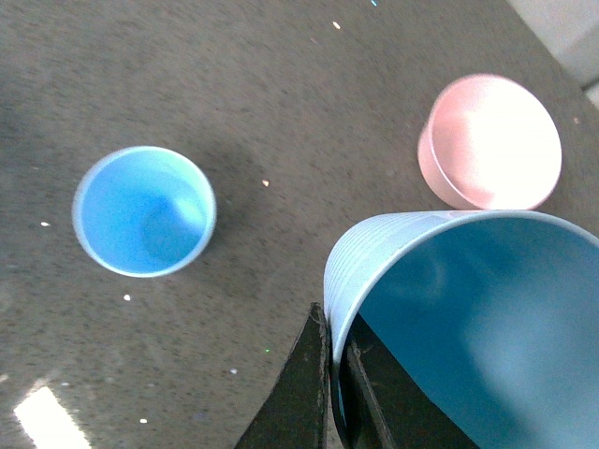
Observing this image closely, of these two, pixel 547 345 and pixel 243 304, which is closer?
pixel 547 345

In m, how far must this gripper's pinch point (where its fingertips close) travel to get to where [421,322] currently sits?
0.076

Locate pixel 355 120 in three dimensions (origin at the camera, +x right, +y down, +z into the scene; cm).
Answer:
(5.0, -9.8, 33.7)

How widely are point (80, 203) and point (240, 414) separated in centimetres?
18.2

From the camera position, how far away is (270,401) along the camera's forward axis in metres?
0.065

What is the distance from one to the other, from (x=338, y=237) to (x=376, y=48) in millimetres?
191

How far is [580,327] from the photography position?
0.366 ft

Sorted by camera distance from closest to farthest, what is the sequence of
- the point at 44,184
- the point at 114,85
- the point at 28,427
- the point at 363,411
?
the point at 363,411
the point at 28,427
the point at 44,184
the point at 114,85

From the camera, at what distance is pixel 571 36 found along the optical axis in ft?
1.261

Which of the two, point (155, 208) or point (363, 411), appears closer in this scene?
point (363, 411)

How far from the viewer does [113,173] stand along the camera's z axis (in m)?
0.218

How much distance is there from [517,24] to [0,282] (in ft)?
1.739

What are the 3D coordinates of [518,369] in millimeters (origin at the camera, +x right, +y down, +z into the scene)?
(76, 49, 129)

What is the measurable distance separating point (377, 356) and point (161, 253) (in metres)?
0.237

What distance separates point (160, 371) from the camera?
0.879ft

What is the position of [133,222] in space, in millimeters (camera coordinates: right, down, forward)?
(-120, -5, 268)

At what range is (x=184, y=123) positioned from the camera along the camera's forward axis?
306 mm

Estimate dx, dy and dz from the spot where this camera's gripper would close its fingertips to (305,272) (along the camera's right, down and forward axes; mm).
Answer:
(-3, 13, 202)

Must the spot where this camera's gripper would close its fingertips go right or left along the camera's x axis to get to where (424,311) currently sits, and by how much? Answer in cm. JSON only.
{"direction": "right", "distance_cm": 4.6}

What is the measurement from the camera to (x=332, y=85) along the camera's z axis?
0.339 metres

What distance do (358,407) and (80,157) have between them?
0.960 ft

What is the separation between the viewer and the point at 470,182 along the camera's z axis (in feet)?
1.105

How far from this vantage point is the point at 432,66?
0.365m

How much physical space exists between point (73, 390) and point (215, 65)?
275 mm

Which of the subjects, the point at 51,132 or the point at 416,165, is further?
the point at 416,165

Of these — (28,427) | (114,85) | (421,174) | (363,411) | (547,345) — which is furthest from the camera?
(421,174)

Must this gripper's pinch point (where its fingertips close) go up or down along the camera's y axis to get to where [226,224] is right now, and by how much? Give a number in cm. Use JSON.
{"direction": "up", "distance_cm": 2.6}
